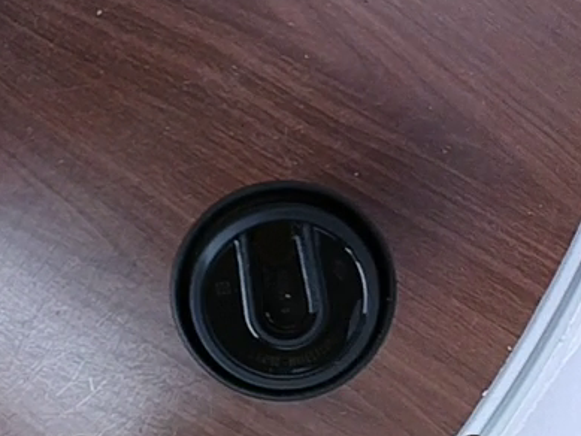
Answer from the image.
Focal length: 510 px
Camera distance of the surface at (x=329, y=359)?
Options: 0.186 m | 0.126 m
0.186 m
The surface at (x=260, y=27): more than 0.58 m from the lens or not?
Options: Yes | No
No
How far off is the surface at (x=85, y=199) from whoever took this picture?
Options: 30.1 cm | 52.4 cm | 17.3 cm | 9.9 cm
30.1 cm
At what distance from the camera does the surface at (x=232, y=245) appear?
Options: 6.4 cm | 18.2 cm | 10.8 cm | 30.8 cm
18.2 cm
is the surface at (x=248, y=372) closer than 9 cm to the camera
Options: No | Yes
No
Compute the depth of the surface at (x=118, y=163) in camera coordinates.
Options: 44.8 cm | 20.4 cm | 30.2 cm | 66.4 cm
30.2 cm
